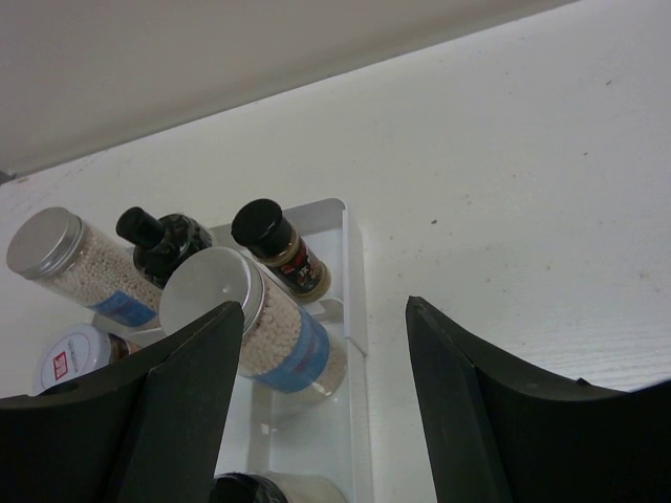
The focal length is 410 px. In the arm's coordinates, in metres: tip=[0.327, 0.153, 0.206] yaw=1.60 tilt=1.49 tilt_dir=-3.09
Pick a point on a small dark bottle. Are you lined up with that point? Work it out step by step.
Small dark bottle: pixel (169, 240)
Where the gripper would land, going straight down: (424, 421)
Gap right in the picture: about -0.150 m
Gap up in the picture: about 0.115 m
Picture right, in the arm's axes = (cos(yaw), sin(yaw)) = (cos(1.60), sin(1.60)) = (-0.029, 1.000)
Picture up, in the arm's axes = (-sin(yaw), cos(yaw)) = (-1.000, -0.029)
Move = gap right * picture right + gap up * picture up = -0.150 * (-0.029, 1.000) + 0.115 * (-1.000, -0.029) = (-0.111, -0.153) m
New position = tip + move = (0.327, 0.153) + (-0.111, -0.153) = (0.216, 0.000) m
Distance to move = sqrt((-0.111)^2 + (-0.153)^2) = 0.189 m
Lined up (within 0.02 m)? 0.189 >= 0.02, so no
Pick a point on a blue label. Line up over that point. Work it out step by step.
Blue label: pixel (301, 367)
Where the gripper would land, going straight down: (424, 421)
Gap right in the picture: about -0.061 m
Gap up in the picture: about 0.023 m
Picture right, in the arm's axes = (cos(yaw), sin(yaw)) = (cos(1.60), sin(1.60)) = (-0.029, 1.000)
Picture up, in the arm's axes = (-sin(yaw), cos(yaw)) = (-1.000, -0.029)
Move = gap right * picture right + gap up * picture up = -0.061 * (-0.029, 1.000) + 0.023 * (-1.000, -0.029) = (-0.021, -0.062) m
New position = tip + move = (0.327, 0.153) + (-0.021, -0.062) = (0.306, 0.091) m
Distance to move = sqrt((-0.021)^2 + (-0.062)^2) = 0.065 m
Already lined up (within 0.02 m)? 0.065 >= 0.02, so no
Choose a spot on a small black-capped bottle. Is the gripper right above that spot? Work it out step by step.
Small black-capped bottle: pixel (259, 230)
Where the gripper would land, going straight down: (424, 421)
Gap right in the picture: about -0.080 m
Gap up in the picture: about 0.113 m
Picture right, in the arm's axes = (cos(yaw), sin(yaw)) = (cos(1.60), sin(1.60)) = (-0.029, 1.000)
Picture up, in the arm's axes = (-sin(yaw), cos(yaw)) = (-1.000, -0.029)
Move = gap right * picture right + gap up * picture up = -0.080 * (-0.029, 1.000) + 0.113 * (-1.000, -0.029) = (-0.111, -0.083) m
New position = tip + move = (0.327, 0.153) + (-0.111, -0.083) = (0.216, 0.070) m
Distance to move = sqrt((-0.111)^2 + (-0.083)^2) = 0.139 m
Lined up (within 0.02 m)? 0.139 >= 0.02, so no
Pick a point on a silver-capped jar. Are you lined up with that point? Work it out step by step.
Silver-capped jar: pixel (57, 250)
Where the gripper would land, going straight down: (424, 421)
Gap right in the picture: about -0.219 m
Gap up in the picture: about 0.102 m
Picture right, in the arm's axes = (cos(yaw), sin(yaw)) = (cos(1.60), sin(1.60)) = (-0.029, 1.000)
Picture up, in the arm's axes = (-sin(yaw), cos(yaw)) = (-1.000, -0.029)
Move = gap right * picture right + gap up * picture up = -0.219 * (-0.029, 1.000) + 0.102 * (-1.000, -0.029) = (-0.096, -0.222) m
New position = tip + move = (0.327, 0.153) + (-0.096, -0.222) = (0.231, -0.069) m
Distance to move = sqrt((-0.096)^2 + (-0.222)^2) = 0.242 m
Lined up (within 0.02 m)? 0.242 >= 0.02, so no
